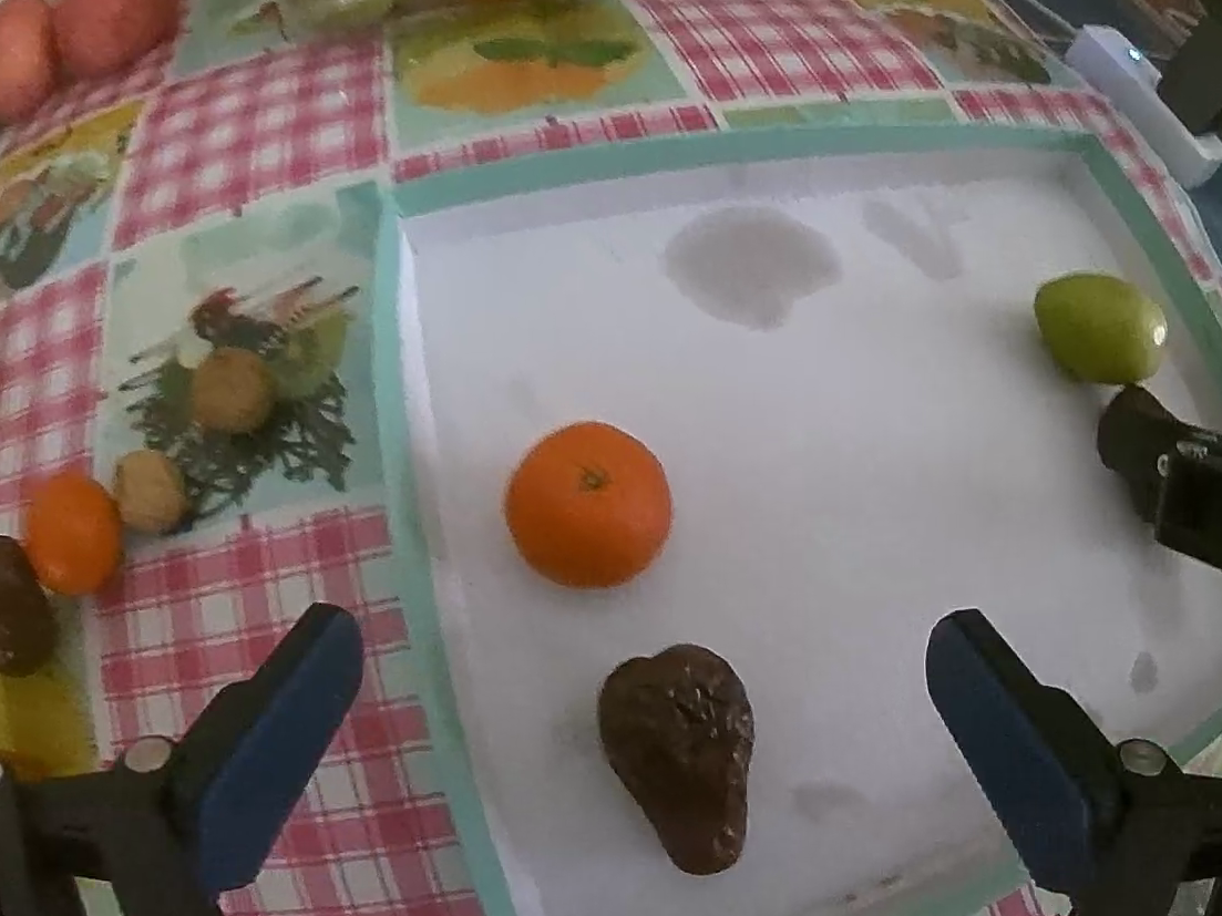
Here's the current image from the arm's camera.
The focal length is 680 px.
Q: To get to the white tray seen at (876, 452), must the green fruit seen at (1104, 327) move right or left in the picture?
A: left
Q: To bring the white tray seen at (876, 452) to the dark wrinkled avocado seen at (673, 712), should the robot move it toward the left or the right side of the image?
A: left
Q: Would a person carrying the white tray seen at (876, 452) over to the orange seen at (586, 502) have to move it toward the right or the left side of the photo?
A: left
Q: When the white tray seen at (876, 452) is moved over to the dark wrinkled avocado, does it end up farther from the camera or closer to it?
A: closer
